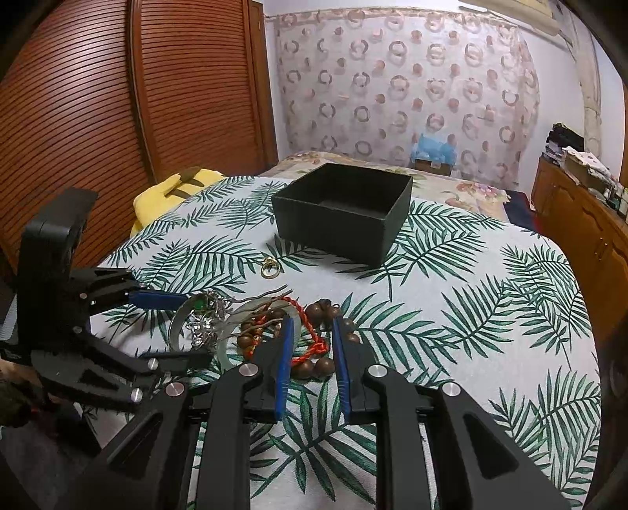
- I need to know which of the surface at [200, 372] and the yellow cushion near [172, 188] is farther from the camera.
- the yellow cushion near [172, 188]
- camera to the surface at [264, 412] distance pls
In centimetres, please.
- 6.4 cm
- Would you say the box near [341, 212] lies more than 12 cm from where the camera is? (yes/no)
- yes
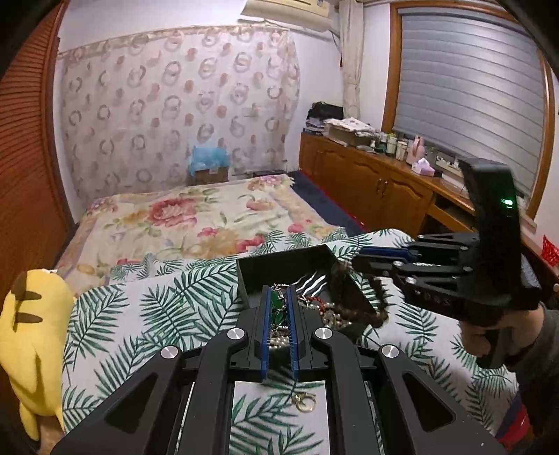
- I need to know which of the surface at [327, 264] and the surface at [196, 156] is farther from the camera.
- the surface at [196, 156]
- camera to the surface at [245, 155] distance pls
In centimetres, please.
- 199.0 cm
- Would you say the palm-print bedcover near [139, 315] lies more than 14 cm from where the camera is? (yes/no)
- yes
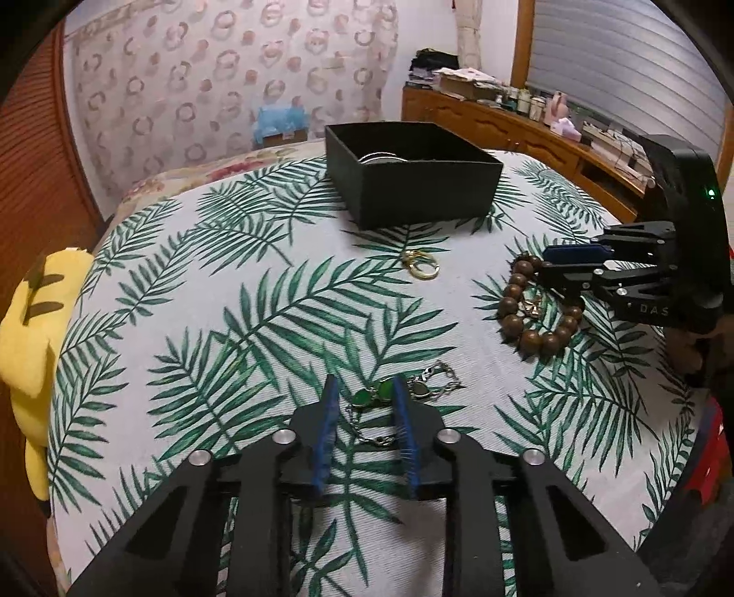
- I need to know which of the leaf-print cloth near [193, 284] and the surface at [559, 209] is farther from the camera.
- the surface at [559, 209]
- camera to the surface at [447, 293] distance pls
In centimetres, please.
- 17.5 cm
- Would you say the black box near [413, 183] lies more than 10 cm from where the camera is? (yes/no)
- yes
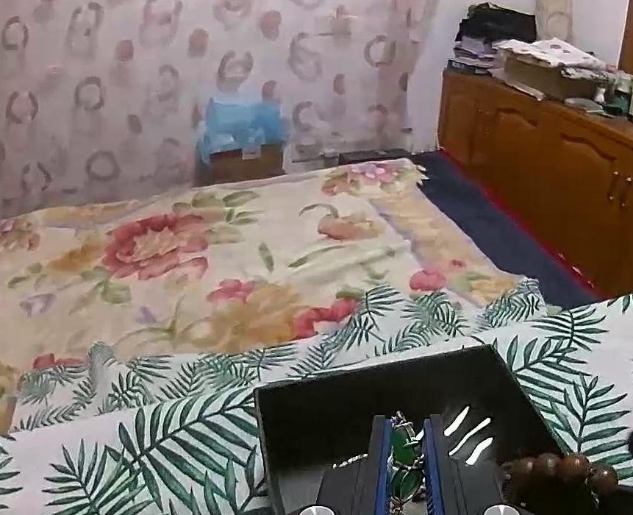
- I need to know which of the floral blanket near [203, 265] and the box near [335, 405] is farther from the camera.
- the floral blanket
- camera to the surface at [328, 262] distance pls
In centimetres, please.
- 94.5 cm
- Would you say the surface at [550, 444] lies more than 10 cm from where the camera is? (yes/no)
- yes
